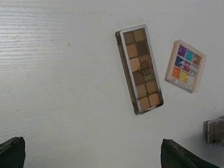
- fingertips → the multicolour palette near (185, 66): 0.340 metres
- measured fingertip distance to the brown-toned palette near (140, 69): 0.270 metres
